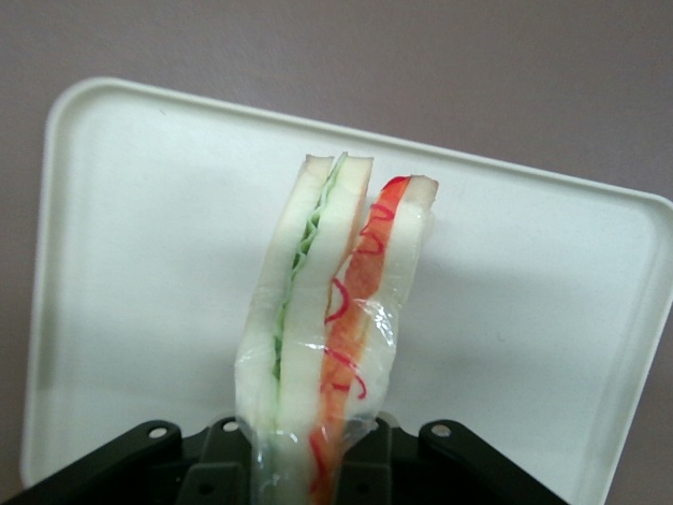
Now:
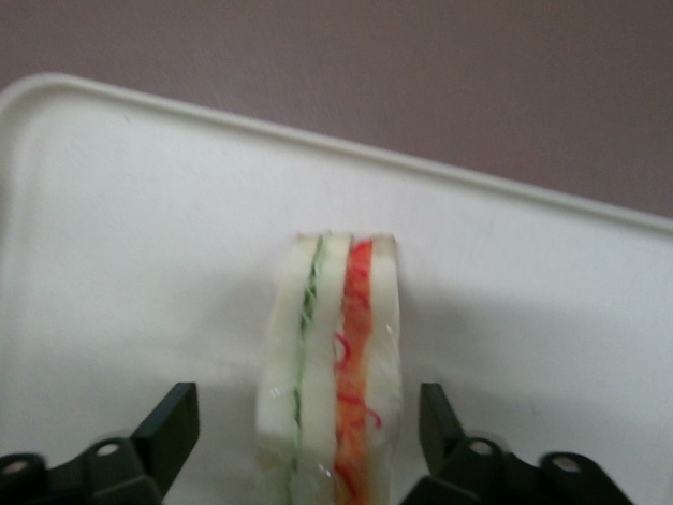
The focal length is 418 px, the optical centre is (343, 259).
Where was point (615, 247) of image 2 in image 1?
[564, 206]
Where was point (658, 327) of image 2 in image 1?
[598, 269]
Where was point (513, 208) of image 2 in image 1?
[481, 177]
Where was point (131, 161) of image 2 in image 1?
[168, 147]
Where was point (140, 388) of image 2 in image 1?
[184, 332]
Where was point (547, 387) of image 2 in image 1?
[511, 320]
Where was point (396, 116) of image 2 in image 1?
[384, 103]
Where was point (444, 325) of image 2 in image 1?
[428, 273]
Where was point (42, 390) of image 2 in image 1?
[106, 336]
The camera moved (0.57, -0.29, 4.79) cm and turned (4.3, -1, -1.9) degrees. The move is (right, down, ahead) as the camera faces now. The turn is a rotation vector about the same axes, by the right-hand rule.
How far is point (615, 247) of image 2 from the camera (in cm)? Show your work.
Same point in image 1: (564, 206)
Lens distortion: small
Corrected for the turn = (564, 206) rotated by (-4.3, 1, 1.9) degrees = (573, 245)
Shift in x = 573 − 615 = -42 px
Pixels from centre = 573 − 343 = 230 px
Depth = (focal length × move right − pixels from centre × move ahead) ÷ shift = (418 × 0.57 − 230 × 4.79) ÷ (-42) = (238.26 − 1101.7) ÷ (-42) = -863.44 ÷ (-42) = 20.6 cm
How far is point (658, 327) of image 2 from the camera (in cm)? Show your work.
Same point in image 1: (598, 269)
Lens distortion: small
Corrected for the turn = (598, 269) rotated by (-4.3, 1, 1.9) degrees = (609, 310)
Shift in x = 609 − 658 = -49 px
Pixels from centre = 609 − 343 = 266 px
Depth = (focal length × move right − pixels from centre × move ahead) ÷ shift = (418 × 0.57 − 266 × 4.79) ÷ (-49) = (238.26 − 1274.14) ÷ (-49) = -1035.88 ÷ (-49) = 21.1 cm
